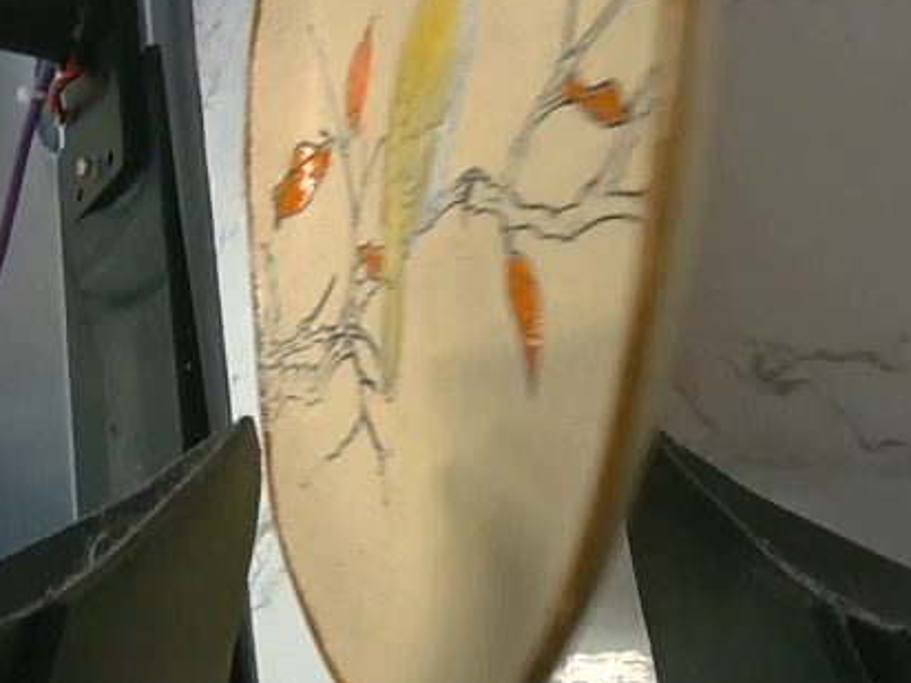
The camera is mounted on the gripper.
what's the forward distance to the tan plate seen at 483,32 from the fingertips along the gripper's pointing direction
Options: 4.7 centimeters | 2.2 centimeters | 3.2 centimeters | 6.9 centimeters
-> 4.7 centimeters
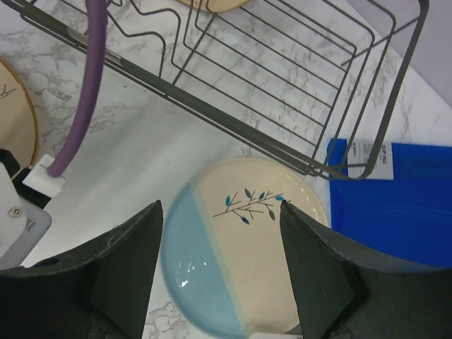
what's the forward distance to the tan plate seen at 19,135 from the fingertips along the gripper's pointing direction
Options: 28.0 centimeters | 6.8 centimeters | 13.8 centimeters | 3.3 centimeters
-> 13.8 centimeters
